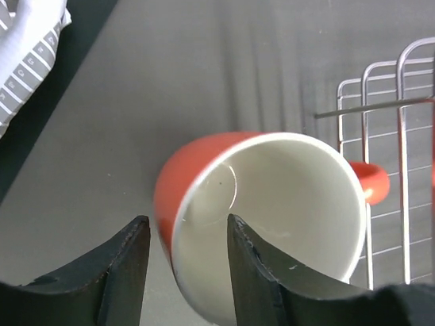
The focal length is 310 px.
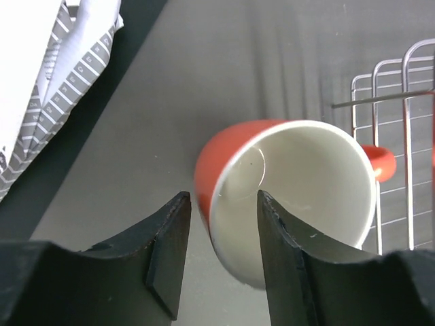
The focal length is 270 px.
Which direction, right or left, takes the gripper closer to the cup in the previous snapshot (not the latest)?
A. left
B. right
B
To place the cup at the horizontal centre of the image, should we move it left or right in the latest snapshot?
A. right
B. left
B
